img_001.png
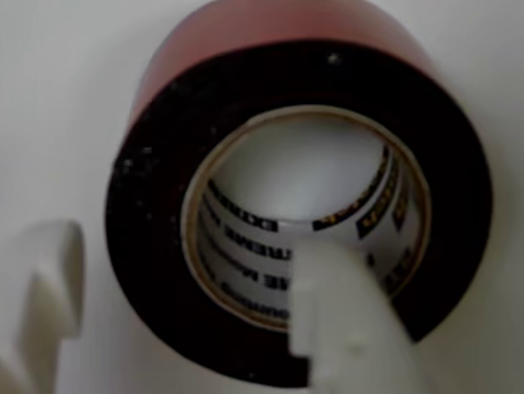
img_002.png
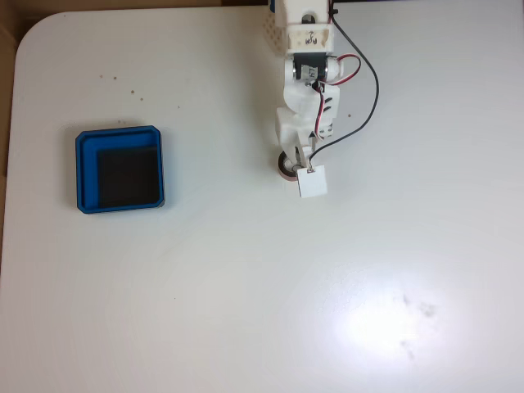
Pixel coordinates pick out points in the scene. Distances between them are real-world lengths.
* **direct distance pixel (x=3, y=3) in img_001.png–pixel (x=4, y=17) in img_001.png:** 5 millimeters
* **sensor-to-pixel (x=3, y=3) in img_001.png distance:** 123 millimeters
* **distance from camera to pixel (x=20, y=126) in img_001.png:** 131 millimeters
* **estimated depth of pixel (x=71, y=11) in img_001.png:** 126 millimeters
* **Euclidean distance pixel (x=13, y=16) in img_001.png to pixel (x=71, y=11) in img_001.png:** 24 millimeters
